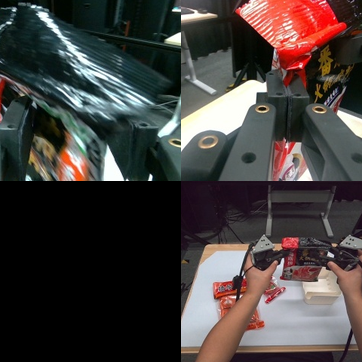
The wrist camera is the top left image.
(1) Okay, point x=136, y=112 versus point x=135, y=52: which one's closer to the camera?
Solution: Point x=136, y=112.
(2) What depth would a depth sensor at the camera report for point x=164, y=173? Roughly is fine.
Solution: About 7 cm.
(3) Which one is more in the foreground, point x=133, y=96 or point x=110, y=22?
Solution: Point x=133, y=96.
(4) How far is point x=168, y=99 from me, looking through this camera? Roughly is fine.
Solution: About 211 cm.
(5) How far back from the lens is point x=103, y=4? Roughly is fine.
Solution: About 147 cm.
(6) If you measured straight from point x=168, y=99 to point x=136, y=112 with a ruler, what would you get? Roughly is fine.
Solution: About 217 cm.
